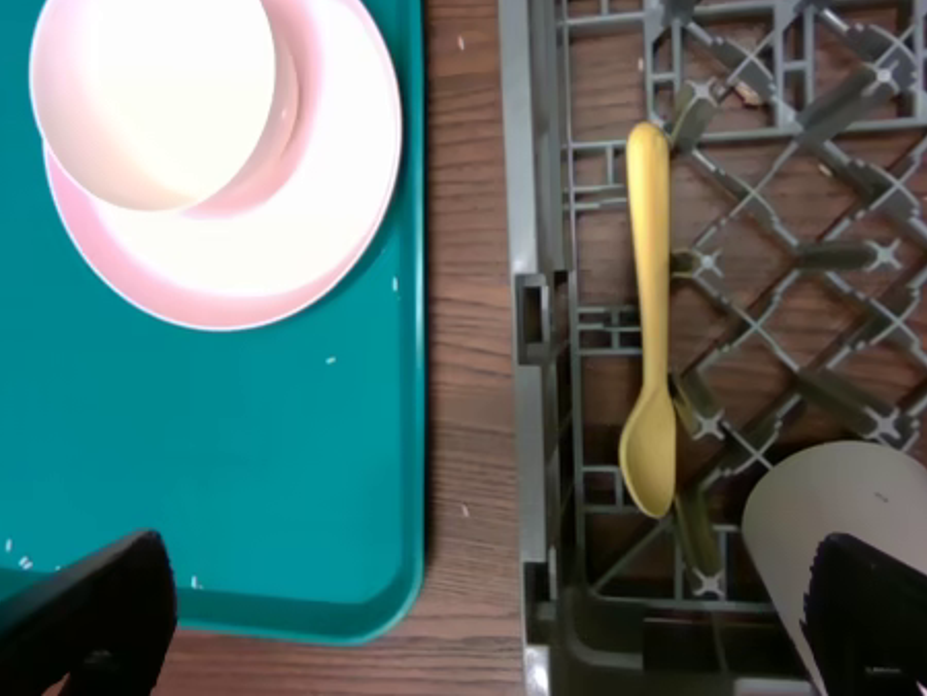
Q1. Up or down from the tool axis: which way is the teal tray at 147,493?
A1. down

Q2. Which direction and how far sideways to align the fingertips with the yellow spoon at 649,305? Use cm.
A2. right 6.1

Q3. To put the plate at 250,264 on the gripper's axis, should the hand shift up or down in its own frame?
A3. down

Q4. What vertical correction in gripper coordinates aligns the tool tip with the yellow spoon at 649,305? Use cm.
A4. down 3.0

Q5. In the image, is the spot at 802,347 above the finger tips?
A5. yes

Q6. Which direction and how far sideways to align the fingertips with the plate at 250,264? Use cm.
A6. left 12.1

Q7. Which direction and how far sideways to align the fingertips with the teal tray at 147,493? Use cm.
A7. left 18.7

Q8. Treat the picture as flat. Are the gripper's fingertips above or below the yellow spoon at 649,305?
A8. below

